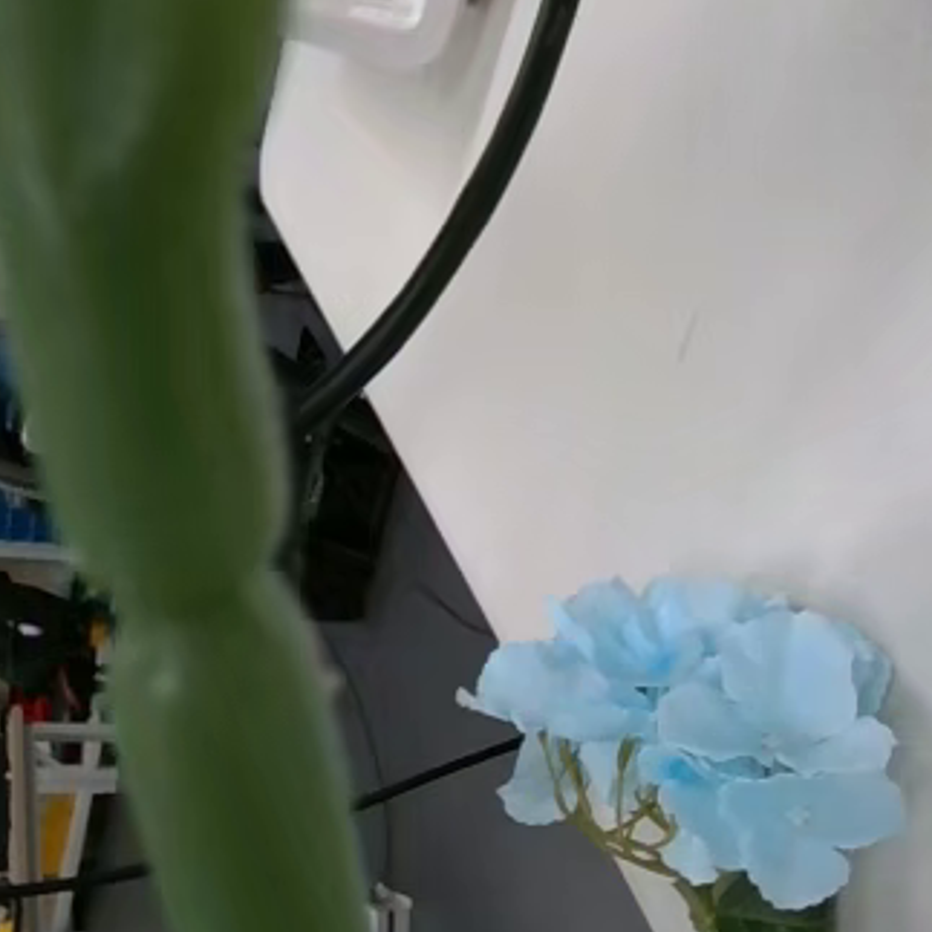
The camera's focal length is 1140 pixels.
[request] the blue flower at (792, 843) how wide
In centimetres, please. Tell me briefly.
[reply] The breadth of the blue flower at (792, 843) is about 3.6 centimetres.
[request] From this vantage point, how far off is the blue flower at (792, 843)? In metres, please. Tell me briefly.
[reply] In camera coordinates, the blue flower at (792, 843) has a depth of 0.275 metres.
